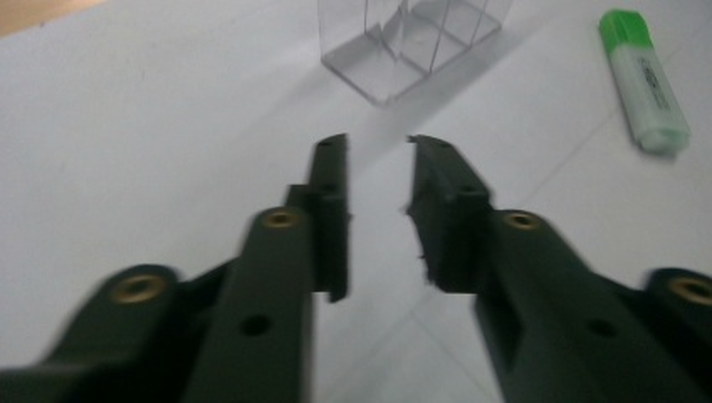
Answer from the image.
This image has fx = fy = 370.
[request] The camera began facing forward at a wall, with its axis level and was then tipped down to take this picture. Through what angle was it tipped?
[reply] around 60 degrees
